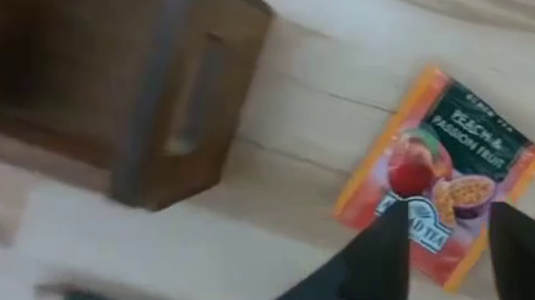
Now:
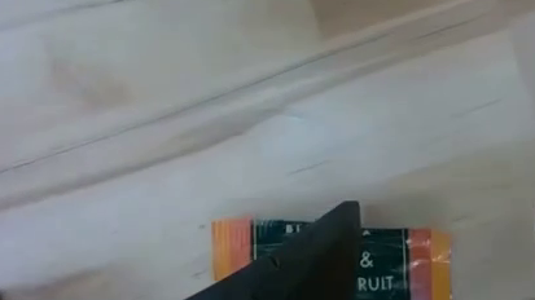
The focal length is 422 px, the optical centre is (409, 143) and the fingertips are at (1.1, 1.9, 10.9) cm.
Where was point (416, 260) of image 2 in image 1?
[520, 164]
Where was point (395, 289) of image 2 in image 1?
[500, 169]
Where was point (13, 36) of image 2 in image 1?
out of view
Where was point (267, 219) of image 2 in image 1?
[462, 84]
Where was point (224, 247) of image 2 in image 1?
[426, 83]
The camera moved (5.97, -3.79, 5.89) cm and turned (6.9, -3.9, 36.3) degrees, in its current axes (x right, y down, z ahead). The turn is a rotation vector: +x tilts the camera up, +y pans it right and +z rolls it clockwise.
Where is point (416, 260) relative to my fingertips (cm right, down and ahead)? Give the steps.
Same point in image 1: (520, 164)
Lens distortion: small
With the camera's turn undone = (520, 164) rotated by (-6.9, 3.9, -36.3) degrees = (556, 132)
Disparity in x = 556 − 416 = 140 px
Pixels from centre = 556 − 409 = 147 px
Depth = (focal length × move right − pixels from centre × move ahead) / disparity = (422 × 5.97 − 147 × 5.89) / 140 = (2519.34 − 865.83) / 140 = 1653.51 / 140 = 11.8 cm
Right of the camera = (x − centre x) × depth / focal length = (416 − 409) × 11.8 / 422 = 0.2 cm
Down from the camera = (y − centre y) × depth / focal length = (260 − 143) × 11.8 / 422 = 3.3 cm
From the fingertips = (right, down, depth) − fingertips = (0.2, 3.3, 11.8) − (1.1, 1.9, 10.9) = (-0.9, 1.4, 0.9) cm
Between the fingers? maybe
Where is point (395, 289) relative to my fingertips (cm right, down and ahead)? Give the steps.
Same point in image 1: (500, 169)
Lens distortion: small
With the camera's turn undone = (500, 169) rotated by (-6.9, 3.9, -36.3) degrees = (543, 148)
Disparity in x = 543 − 395 = 148 px
Pixels from centre = 543 − 409 = 134 px
Depth = (focal length × move right − pixels from centre × move ahead) / disparity = (422 × 5.97 − 134 × 5.89) / 148 = (2519.34 − 789.26) / 148 = 1730.08 / 148 = 11.7 cm
Right of the camera = (x − centre x) × depth / focal length = (395 − 409) × 11.7 / 422 = -0.4 cm
Down from the camera = (y − centre y) × depth / focal length = (289 − 143) × 11.7 / 422 = 4.0 cm
From the fingertips = (right, down, depth) − fingertips = (-0.4, 4.0, 11.7) − (1.1, 1.9, 10.9) = (-1.5, 2.1, 0.8) cm
Between the fingers? no
